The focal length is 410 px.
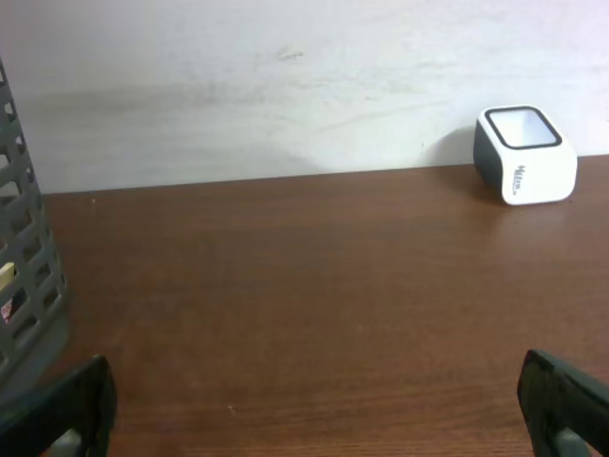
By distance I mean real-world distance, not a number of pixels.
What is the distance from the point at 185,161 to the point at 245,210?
154mm

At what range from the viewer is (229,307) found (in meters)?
0.382

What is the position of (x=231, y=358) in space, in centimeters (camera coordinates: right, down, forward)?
(-5.8, 10.3, 32.7)

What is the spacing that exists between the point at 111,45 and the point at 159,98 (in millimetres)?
87

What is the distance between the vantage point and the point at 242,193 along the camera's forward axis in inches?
23.31

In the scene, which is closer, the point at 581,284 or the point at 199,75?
the point at 581,284

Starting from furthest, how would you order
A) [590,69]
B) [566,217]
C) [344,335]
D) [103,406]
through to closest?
1. [590,69]
2. [566,217]
3. [344,335]
4. [103,406]

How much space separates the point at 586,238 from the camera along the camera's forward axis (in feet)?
1.393

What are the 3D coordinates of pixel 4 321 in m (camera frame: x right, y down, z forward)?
(-0.175, 0.055, 0.245)

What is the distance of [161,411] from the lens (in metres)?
0.290

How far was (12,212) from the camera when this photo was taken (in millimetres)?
242

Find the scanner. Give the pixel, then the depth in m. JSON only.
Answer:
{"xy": [525, 156], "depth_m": 0.471}

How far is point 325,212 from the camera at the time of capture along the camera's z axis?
1.714 ft

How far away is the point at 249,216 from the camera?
533 mm

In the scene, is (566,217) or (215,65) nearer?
(566,217)

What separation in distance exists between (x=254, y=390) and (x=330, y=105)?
413 millimetres

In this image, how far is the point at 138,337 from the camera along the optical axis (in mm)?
358

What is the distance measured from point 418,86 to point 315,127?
0.505 ft
